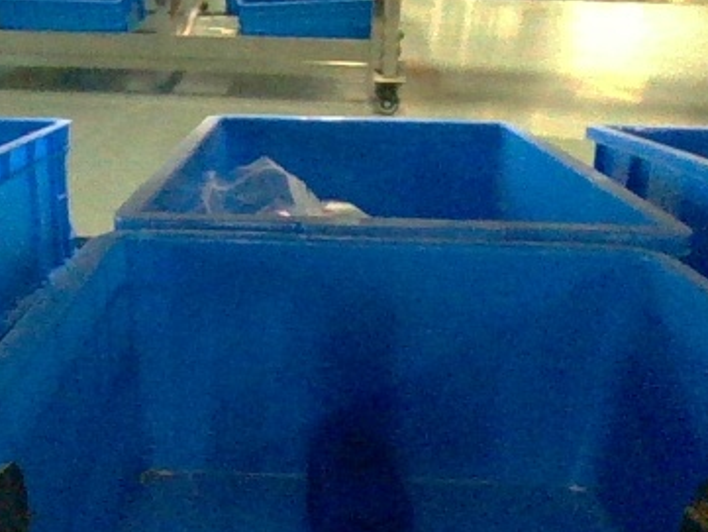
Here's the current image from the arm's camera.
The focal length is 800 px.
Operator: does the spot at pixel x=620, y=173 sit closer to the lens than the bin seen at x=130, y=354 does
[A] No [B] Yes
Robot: A
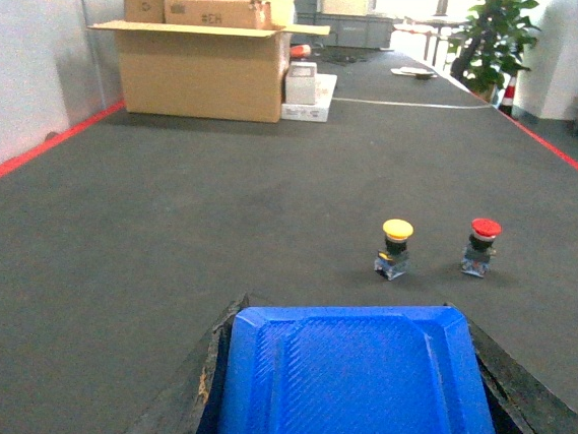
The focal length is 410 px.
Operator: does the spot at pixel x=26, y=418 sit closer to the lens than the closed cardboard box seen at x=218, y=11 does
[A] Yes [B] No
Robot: A
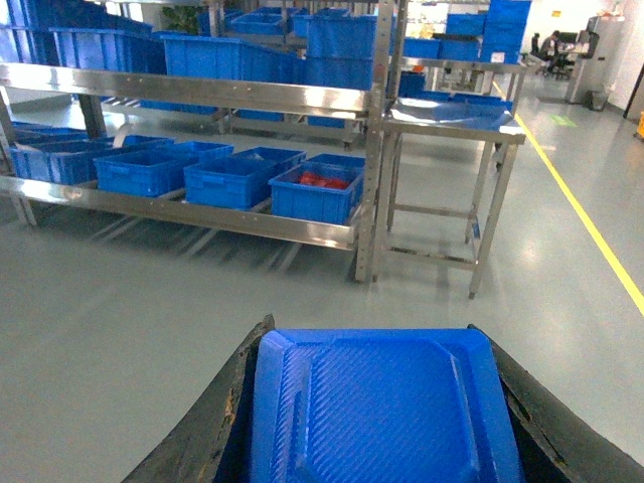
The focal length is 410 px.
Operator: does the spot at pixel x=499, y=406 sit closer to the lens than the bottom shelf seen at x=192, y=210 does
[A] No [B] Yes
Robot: B
